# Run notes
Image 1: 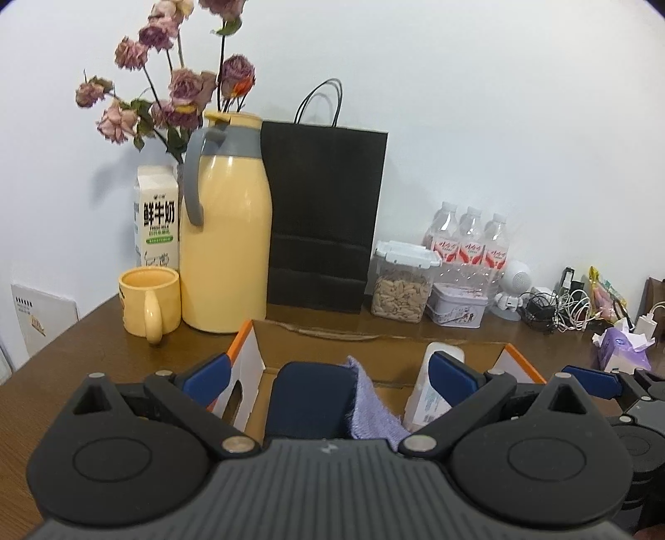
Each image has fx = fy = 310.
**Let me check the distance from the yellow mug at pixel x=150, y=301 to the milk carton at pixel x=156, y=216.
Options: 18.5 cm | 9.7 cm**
18.5 cm

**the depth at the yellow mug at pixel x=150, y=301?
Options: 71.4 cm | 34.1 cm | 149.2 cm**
34.1 cm

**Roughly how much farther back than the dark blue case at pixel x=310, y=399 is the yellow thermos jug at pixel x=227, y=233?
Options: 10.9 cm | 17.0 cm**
17.0 cm

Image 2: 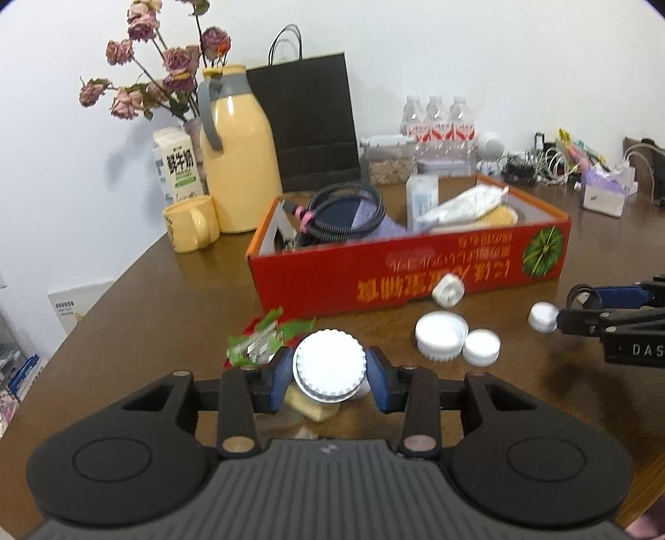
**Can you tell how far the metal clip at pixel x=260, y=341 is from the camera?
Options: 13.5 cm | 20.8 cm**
20.8 cm

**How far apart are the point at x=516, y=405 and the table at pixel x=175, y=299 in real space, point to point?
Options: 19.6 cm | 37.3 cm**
37.3 cm

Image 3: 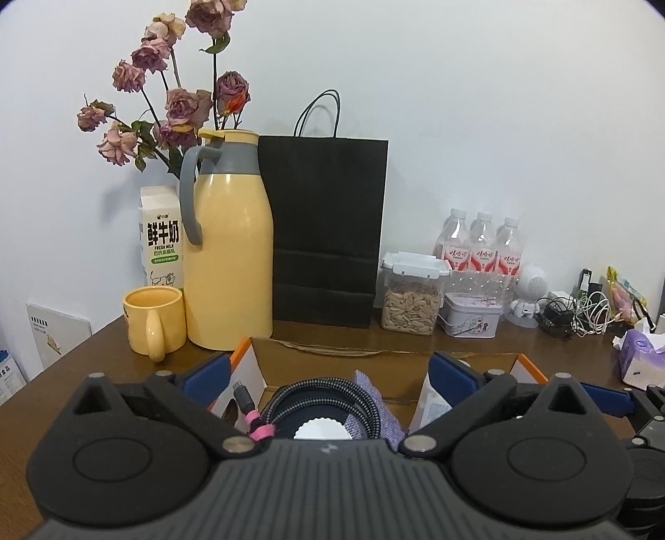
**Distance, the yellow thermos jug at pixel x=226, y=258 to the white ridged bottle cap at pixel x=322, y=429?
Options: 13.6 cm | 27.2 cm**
27.2 cm

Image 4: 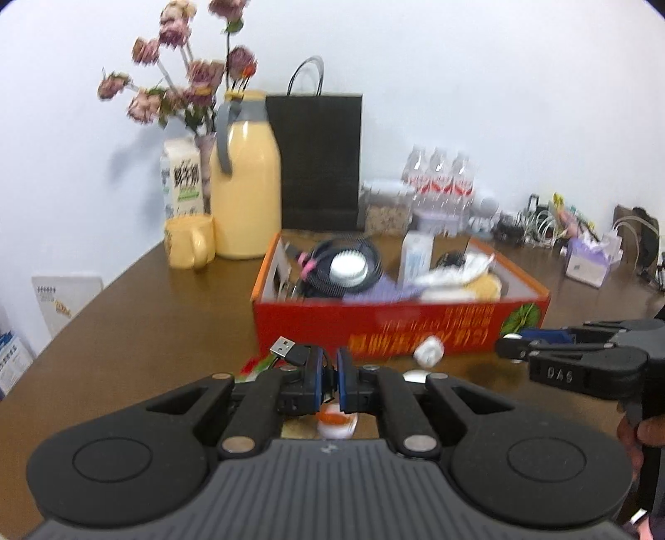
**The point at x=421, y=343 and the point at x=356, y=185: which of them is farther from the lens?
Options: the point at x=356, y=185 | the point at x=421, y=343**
the point at x=356, y=185

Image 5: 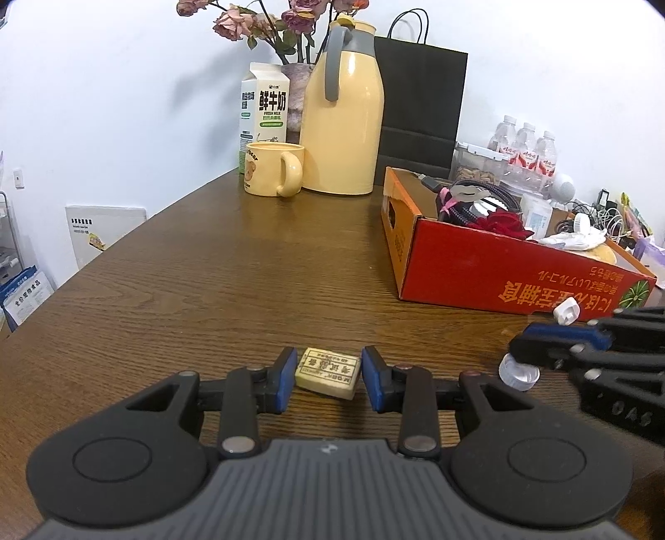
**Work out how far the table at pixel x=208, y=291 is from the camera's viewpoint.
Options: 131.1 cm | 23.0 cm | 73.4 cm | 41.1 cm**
23.0 cm

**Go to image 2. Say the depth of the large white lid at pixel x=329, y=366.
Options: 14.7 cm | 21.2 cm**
14.7 cm

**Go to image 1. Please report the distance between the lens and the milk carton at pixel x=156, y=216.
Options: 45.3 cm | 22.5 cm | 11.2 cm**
45.3 cm

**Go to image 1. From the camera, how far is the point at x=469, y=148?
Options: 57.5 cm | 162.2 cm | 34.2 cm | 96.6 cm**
57.5 cm

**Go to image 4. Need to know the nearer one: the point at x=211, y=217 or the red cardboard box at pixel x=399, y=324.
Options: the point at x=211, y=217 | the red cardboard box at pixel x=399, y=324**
the red cardboard box at pixel x=399, y=324

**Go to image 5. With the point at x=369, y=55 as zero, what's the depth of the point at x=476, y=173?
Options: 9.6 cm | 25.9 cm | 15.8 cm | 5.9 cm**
15.8 cm

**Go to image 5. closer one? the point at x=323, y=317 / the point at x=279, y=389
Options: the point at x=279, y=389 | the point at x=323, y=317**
the point at x=279, y=389

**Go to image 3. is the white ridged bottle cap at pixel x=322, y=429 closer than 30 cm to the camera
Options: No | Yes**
Yes

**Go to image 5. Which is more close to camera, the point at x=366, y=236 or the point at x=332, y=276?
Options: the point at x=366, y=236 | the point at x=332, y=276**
the point at x=332, y=276

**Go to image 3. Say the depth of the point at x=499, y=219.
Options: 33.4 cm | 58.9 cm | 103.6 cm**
58.9 cm

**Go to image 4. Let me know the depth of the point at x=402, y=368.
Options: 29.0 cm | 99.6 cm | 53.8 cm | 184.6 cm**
29.0 cm

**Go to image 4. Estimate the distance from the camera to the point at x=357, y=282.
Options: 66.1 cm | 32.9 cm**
32.9 cm

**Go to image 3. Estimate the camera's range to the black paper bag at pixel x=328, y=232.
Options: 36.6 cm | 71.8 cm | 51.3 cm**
51.3 cm

